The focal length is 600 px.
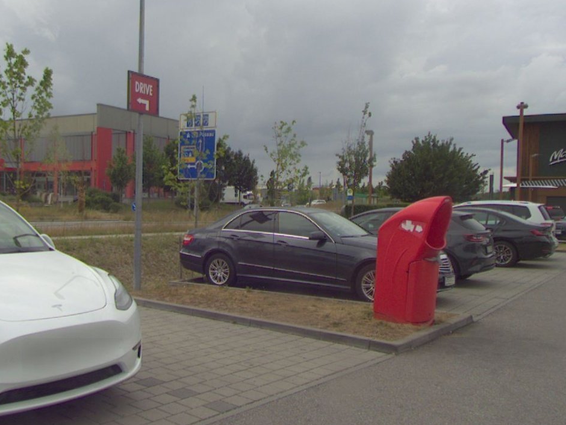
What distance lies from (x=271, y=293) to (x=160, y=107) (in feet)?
12.1

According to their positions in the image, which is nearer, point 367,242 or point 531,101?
point 367,242

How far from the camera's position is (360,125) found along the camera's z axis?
101 feet

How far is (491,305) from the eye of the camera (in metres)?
9.69

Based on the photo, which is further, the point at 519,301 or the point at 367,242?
the point at 519,301

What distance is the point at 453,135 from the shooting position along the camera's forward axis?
47.0m

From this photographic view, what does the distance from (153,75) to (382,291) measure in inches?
215

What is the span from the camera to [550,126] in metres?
58.8

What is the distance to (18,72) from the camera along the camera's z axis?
12.4 meters

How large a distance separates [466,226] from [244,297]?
5.05 metres

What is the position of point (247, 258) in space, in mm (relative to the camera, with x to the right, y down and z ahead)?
(-649, 768, 10533)

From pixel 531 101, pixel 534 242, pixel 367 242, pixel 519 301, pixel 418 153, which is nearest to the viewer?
pixel 367 242

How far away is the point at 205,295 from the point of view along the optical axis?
29.5 feet

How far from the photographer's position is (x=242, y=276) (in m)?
10.6

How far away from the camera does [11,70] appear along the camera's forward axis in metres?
12.2

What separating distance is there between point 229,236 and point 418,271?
407 cm

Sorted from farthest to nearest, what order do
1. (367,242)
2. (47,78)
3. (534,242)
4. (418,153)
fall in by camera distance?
(418,153)
(534,242)
(47,78)
(367,242)

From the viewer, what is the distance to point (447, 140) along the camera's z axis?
47.6 meters

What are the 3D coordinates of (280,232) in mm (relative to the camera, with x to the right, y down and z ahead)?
(-67, 327, 10242)

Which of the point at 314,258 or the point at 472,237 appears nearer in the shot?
the point at 314,258

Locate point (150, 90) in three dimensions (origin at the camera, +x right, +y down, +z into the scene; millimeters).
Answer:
(-2330, -2082, 10293)

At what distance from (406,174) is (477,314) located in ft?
128

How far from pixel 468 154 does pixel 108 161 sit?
110ft
